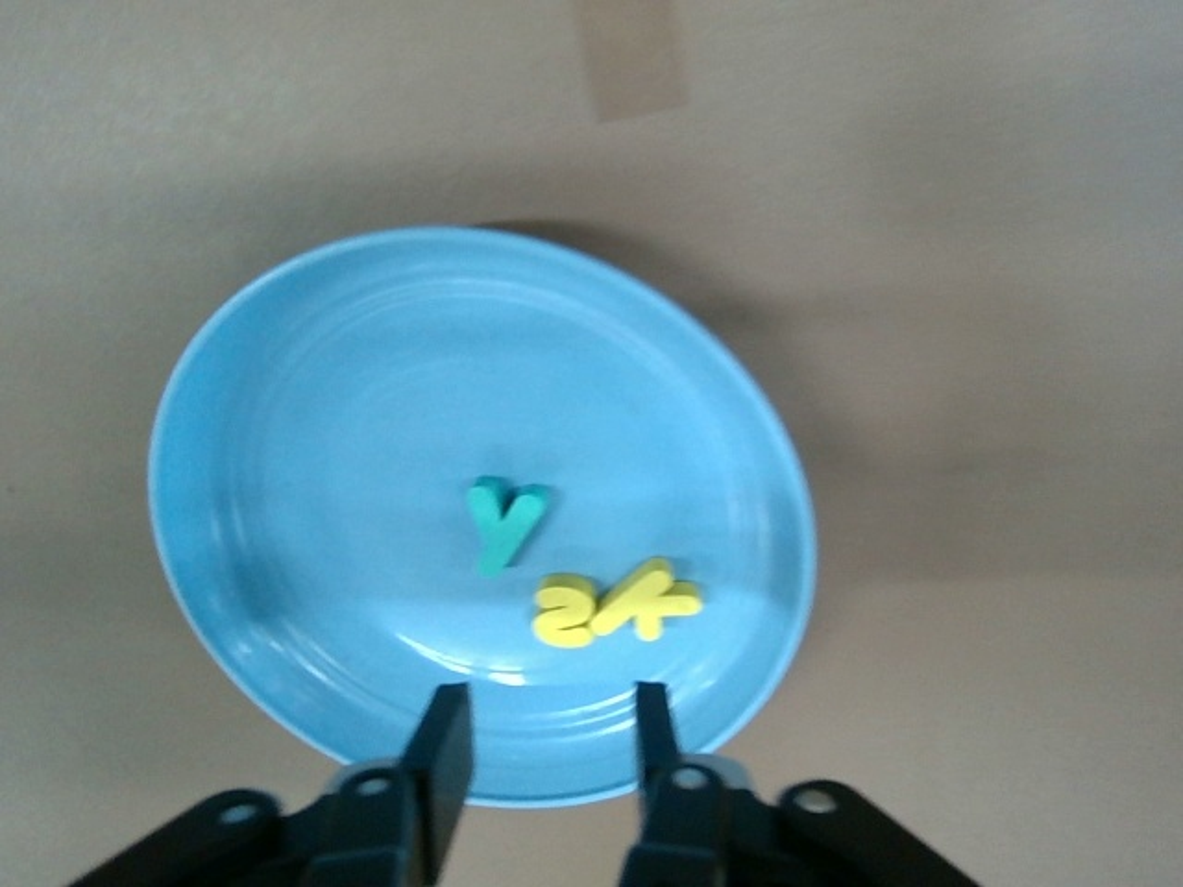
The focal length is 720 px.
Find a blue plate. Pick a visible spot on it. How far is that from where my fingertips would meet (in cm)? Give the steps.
Where the fingertips would meet: at (552, 722), depth ≈ 16.4 cm
Blue plate: at (396, 368), depth ≈ 21.0 cm
Forward = object depth - fingertip depth = 21.0 - 16.4 = 4.6 cm
Right of the fingertips ≈ -4.9 cm
Down from the fingertips ≈ -8.7 cm
Total distance = sqrt(forward^2 + right^2 + down^2) = sqrt(4.6^2 + (-4.9)^2 + (-8.7)^2) = 11.0 cm
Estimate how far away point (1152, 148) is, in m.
0.174
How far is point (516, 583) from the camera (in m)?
0.238
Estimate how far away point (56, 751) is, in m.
0.300
